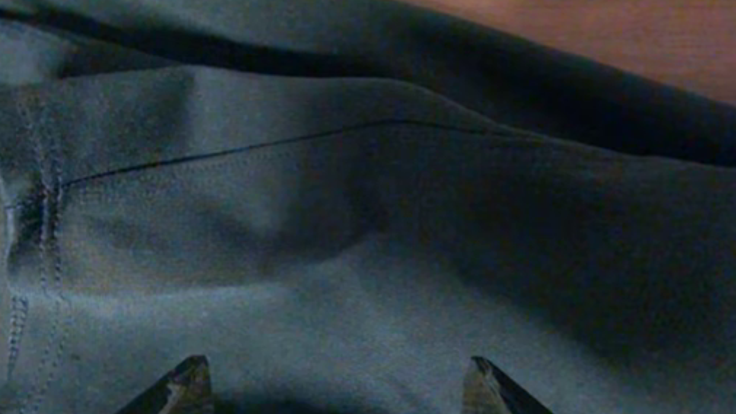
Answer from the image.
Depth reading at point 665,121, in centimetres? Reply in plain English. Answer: From the viewpoint of this photo, point 665,121 is 13.5 cm away.
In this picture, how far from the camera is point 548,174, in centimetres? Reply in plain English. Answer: Point 548,174 has a depth from the camera of 14.0 cm.
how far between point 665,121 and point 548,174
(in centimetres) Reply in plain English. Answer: A string stretched from point 665,121 to point 548,174 would measure 3.3 cm.
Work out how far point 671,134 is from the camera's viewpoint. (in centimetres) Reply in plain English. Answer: Seen from the camera, point 671,134 lies at a depth of 13.6 cm.
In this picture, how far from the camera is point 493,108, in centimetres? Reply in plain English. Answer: From the viewpoint of this photo, point 493,108 is 14.0 cm away.
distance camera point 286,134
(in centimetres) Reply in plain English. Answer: Point 286,134 has a depth from the camera of 14.5 cm.
